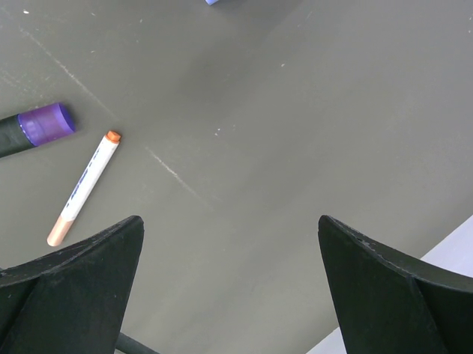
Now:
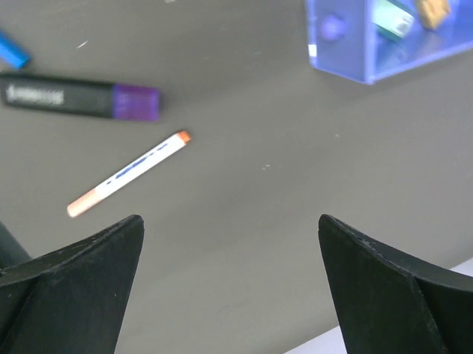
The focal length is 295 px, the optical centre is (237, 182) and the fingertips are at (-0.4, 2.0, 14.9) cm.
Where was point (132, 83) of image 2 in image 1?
[32, 108]
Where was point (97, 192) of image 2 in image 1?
[64, 217]
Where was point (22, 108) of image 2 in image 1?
out of view
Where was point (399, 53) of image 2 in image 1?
out of view
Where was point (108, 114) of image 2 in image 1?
[27, 144]
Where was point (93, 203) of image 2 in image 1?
[66, 227]
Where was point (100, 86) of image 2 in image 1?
[6, 123]
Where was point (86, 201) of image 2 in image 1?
[59, 228]
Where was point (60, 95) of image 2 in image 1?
out of view
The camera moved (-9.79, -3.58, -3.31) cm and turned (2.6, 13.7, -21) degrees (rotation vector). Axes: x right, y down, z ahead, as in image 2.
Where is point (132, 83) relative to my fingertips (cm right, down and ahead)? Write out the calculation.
In image 1: (32, 108)
Lens distortion: small
Without the rotation = (32, 108) rotated by (-2.6, -13.7, 21) degrees = (-38, 12)
Parallax in x = -38 - 132 = -170 px
Pixels from centre = -38 - 237 = -275 px
Depth = (focal length * move right - pixels from centre * move ahead) / parallax = (295 * (-9.79) - (-275) * (-3.31)) / (-170) = (-2888.05 - 910.25) / (-170) = -3798.3 / (-170) = 22.3 cm
Right of the camera = (x - centre x) * depth / focal length = (132 - 237) * 22.3 / 295 = -7.9 cm
Down from the camera = (y - centre y) * depth / focal length = (83 - 182) * 22.3 / 295 = -7.5 cm
Offset = (right, down, depth) - fingertips = (-7.9, -7.5, 22.3) - (-0.4, 2.0, 14.9) = (-7.5, -9.5, 7.4) cm
Would closing now pinch that exact spot? no
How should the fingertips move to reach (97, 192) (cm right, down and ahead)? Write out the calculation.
In image 1: (64, 217)
Lens distortion: small
Without the rotation = (64, 217) rotated by (-2.6, -13.7, 21) degrees = (-52, 147)
Parallax in x = -52 - 97 = -149 px
Pixels from centre = -52 - 237 = -289 px
Depth = (focal length * move right - pixels from centre * move ahead) / parallax = (295 * (-9.79) - (-289) * (-3.31)) / (-149) = (-2888.05 - 956.59) / (-149) = -3844.64 / (-149) = 25.8 cm
Right of the camera = (x - centre x) * depth / focal length = (97 - 237) * 25.8 / 295 = -12.2 cm
Down from the camera = (y - centre y) * depth / focal length = (192 - 182) * 25.8 / 295 = 0.9 cm
Offset = (right, down, depth) - fingertips = (-12.2, 0.9, 25.8) - (-0.4, 2.0, 14.9) = (-11.8, -1.1, 10.9) cm
Would closing now pinch that exact spot? no
